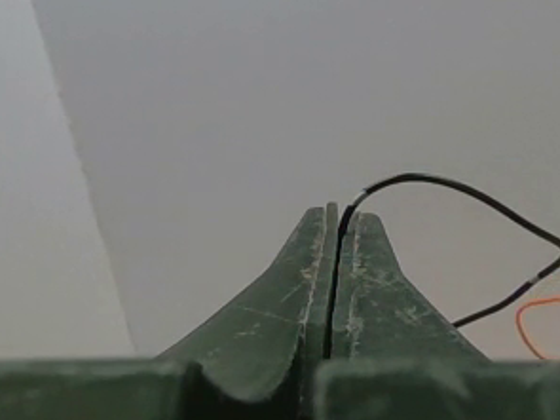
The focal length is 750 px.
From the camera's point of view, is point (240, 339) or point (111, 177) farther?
point (111, 177)

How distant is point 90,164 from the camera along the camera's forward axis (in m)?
0.74

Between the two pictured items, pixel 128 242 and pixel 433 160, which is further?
pixel 128 242

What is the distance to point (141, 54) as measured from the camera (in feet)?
2.31

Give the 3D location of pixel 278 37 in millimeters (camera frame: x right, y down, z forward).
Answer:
(-1, -159, 679)

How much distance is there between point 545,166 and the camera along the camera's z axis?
0.67m

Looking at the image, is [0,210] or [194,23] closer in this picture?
[0,210]

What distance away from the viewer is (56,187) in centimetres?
69.3

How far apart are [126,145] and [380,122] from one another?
24.5 cm

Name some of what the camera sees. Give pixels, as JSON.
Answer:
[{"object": "thin black cable", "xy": [466, 189]}]

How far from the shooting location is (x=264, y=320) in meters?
0.09

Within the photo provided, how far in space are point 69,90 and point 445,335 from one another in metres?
0.69

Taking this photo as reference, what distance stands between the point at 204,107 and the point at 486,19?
275mm

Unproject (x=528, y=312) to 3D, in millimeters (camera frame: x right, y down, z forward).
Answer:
(244, 101, 717)

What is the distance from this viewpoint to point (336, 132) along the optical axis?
27.38 inches

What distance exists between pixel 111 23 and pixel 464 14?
32.6 cm

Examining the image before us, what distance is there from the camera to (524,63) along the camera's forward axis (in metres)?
0.65

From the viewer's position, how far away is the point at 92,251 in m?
0.74
